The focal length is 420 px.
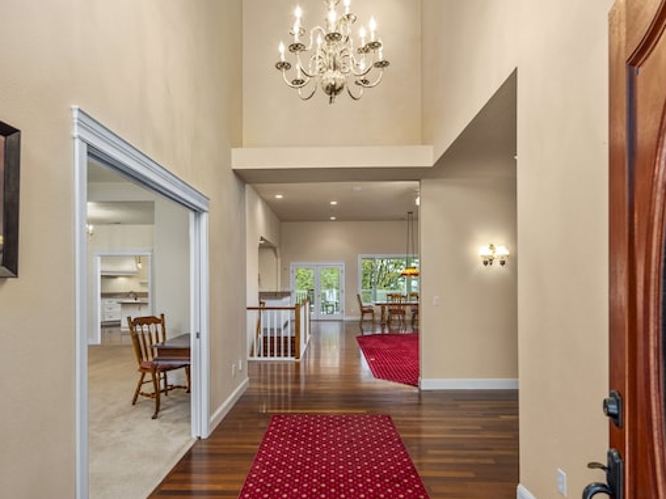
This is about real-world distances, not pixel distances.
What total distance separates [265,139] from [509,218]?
3.23m

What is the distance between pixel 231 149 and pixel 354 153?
139cm

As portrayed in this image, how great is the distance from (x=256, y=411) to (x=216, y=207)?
7.28ft

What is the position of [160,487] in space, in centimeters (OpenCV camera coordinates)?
(-121, 168, 292)

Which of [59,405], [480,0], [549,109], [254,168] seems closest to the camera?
[59,405]

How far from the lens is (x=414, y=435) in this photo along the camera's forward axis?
390 cm

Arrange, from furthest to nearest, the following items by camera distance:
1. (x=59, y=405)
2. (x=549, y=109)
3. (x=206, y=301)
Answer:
(x=206, y=301)
(x=549, y=109)
(x=59, y=405)

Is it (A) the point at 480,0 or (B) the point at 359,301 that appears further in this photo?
(B) the point at 359,301

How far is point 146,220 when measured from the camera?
350 inches

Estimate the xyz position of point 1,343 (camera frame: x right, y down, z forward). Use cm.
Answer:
(-116, 33, 143)

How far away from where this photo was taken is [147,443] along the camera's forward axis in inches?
145

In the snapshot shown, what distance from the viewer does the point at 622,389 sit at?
38.8 inches

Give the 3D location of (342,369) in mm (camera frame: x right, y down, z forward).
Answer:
(146, 1845, 6435)

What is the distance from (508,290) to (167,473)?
4.30 metres

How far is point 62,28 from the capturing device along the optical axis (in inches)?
68.8

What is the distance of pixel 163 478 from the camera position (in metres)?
3.04

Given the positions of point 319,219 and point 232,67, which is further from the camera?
point 319,219

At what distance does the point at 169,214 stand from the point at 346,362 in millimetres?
3726

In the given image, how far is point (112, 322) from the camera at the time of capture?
34.5 ft

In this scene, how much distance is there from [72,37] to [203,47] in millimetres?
2212

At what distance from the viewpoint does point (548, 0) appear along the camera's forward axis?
2.21 metres

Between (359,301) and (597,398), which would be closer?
(597,398)

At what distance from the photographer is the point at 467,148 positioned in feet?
13.5
